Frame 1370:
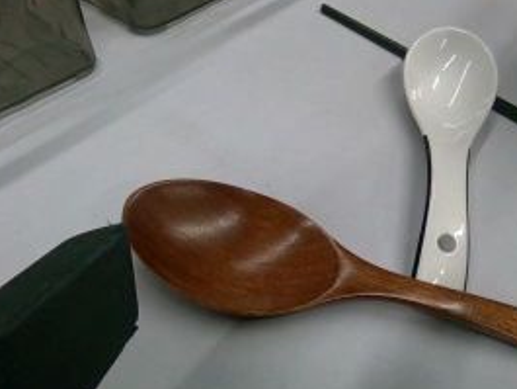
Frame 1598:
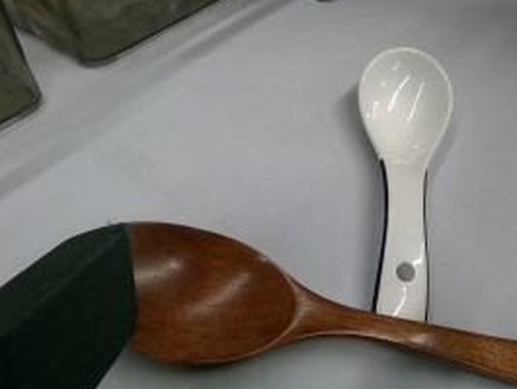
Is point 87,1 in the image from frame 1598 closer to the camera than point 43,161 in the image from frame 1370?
no

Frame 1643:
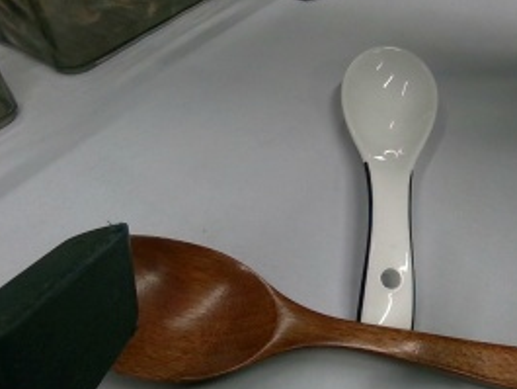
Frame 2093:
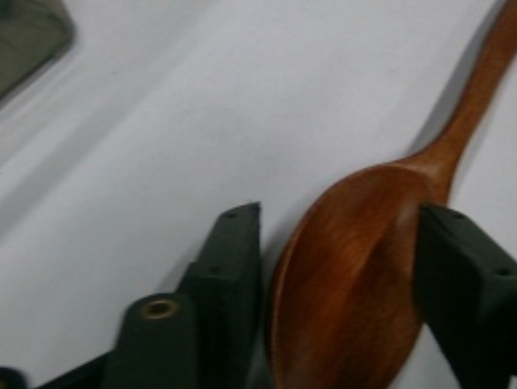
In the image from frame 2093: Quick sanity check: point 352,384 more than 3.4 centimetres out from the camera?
yes

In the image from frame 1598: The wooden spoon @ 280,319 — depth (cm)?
12.0

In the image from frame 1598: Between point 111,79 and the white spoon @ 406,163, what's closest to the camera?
white spoon @ 406,163

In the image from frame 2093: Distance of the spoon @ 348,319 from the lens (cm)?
8.7

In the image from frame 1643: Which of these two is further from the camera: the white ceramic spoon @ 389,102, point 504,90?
point 504,90

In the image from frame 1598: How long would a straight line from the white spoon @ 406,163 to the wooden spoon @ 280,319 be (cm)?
8.3

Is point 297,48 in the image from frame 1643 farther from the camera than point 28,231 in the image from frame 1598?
yes

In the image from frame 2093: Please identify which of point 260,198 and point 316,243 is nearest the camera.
point 316,243

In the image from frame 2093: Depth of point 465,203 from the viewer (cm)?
11.0

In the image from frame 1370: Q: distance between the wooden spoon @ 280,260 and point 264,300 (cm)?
1.4

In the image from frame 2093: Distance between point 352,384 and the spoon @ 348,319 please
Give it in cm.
1.3

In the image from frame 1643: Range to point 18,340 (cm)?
6.1

